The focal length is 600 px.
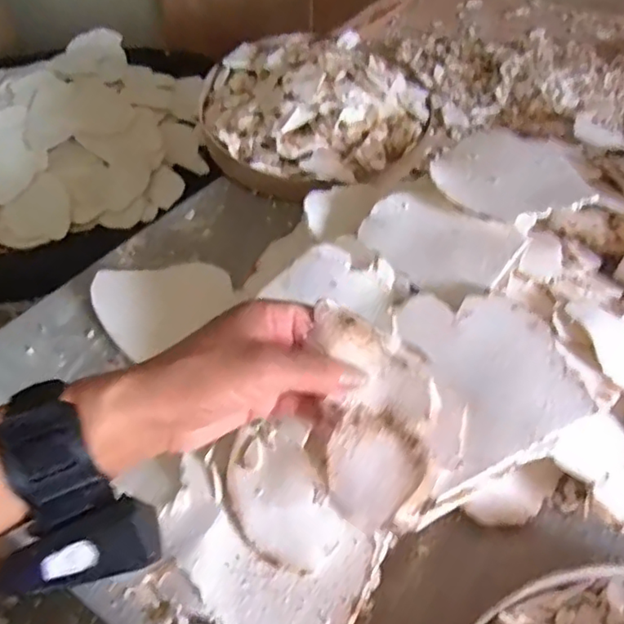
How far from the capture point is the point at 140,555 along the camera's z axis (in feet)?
0.91

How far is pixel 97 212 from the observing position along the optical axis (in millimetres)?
1108

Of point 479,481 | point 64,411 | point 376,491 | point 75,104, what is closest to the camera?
point 64,411

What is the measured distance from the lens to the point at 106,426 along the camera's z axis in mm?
281

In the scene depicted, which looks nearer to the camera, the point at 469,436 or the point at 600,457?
the point at 469,436

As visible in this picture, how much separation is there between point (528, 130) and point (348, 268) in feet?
1.41

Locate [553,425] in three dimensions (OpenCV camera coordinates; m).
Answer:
(0.164, 0.077, 0.408)

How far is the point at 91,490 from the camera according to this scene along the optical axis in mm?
286

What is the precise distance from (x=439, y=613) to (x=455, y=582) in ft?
0.08

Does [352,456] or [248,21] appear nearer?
[352,456]

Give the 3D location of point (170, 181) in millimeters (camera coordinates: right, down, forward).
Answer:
(-271, -249, 1151)

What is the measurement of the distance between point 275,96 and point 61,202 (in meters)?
0.56

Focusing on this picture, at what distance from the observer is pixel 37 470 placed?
27.1 centimetres

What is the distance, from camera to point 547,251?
0.58 meters

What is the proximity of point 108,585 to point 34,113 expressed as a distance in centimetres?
95.2

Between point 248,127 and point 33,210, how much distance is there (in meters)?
0.56

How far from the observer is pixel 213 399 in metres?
0.29

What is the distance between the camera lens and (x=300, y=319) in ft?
1.08

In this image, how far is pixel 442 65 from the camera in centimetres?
91.1

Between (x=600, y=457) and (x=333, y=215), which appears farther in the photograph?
(x=333, y=215)

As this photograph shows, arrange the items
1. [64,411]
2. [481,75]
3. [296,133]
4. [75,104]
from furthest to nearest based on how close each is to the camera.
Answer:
[75,104] > [481,75] > [296,133] > [64,411]

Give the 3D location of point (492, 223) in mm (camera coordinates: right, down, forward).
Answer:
(165, -81, 550)

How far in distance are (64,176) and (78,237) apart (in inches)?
4.50
